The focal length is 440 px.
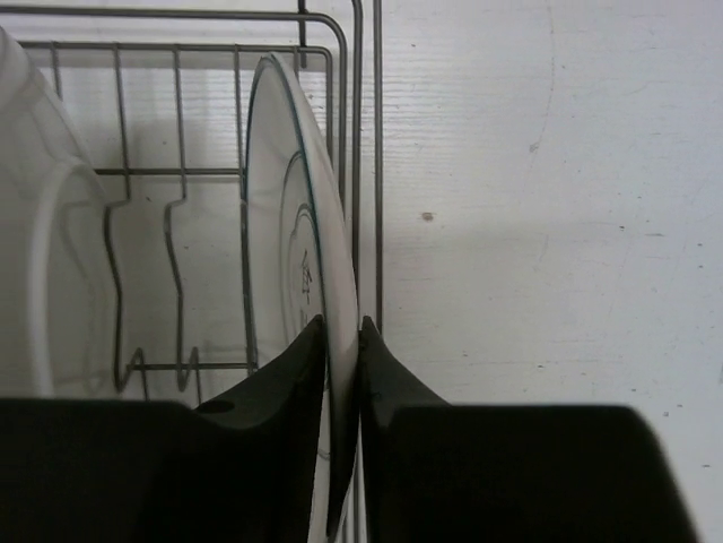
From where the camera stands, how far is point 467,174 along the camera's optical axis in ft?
0.85

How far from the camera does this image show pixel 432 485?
0.108ft

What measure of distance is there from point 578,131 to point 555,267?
0.08 m

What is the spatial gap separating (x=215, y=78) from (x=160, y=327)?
0.15m

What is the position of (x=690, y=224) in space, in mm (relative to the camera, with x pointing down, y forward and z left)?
(-33, 272, -205)

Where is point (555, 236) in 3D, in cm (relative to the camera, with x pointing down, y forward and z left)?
(-2.5, 27.0, -11.8)

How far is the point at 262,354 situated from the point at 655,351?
0.25 metres

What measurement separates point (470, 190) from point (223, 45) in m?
0.16

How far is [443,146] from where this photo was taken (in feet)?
0.84

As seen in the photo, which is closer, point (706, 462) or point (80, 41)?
point (80, 41)

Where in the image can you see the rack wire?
(356,113)

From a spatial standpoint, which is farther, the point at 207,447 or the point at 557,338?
the point at 557,338

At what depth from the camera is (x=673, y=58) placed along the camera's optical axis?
9.93 inches

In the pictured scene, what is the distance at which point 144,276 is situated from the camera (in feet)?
0.86

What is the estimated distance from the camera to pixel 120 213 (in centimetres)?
25.4

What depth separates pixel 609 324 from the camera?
0.927 ft

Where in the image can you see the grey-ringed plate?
(288, 226)

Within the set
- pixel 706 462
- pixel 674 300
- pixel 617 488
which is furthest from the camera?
pixel 706 462

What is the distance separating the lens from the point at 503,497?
0.100ft
